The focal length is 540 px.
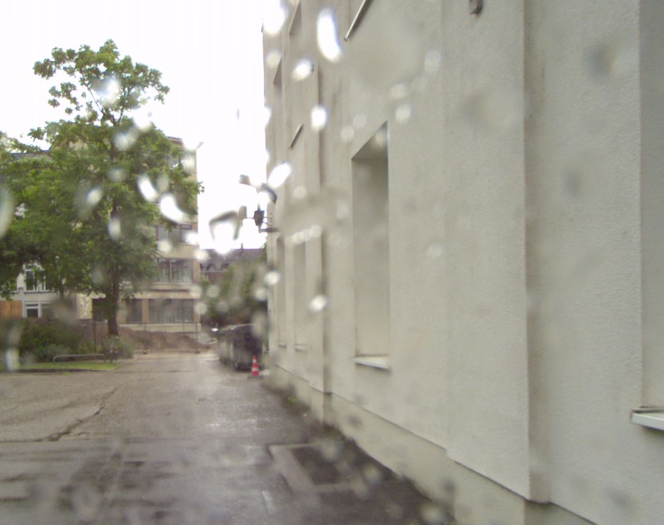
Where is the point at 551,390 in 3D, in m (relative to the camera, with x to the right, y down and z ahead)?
(1.04, 0.66, 3.01)

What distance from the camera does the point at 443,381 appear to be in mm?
4182

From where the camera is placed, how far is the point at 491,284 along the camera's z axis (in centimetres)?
337

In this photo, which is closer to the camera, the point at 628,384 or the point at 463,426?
the point at 628,384

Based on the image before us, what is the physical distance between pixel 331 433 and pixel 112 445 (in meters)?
2.95

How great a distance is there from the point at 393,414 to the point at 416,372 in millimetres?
642

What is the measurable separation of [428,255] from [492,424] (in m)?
1.51

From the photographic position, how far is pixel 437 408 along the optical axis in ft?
13.9

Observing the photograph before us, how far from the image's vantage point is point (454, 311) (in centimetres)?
376

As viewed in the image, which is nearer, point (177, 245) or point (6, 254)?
point (6, 254)

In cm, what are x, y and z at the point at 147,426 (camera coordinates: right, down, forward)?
(-286, 255, 779)

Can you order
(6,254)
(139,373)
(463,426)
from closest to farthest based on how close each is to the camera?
(463,426) < (139,373) < (6,254)

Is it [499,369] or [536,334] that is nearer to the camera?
[536,334]

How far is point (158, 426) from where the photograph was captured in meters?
7.86

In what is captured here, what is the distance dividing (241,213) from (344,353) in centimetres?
658

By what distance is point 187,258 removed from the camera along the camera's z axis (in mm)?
54811

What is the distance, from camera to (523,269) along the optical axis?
3.09m

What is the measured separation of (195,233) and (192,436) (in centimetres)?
5026

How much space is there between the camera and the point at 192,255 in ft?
181

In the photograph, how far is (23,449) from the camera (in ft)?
20.2

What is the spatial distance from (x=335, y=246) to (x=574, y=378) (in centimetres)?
446

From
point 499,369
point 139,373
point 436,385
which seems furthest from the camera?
point 139,373

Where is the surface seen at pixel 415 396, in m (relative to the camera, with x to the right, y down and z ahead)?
(0.63, 1.09, 4.59)
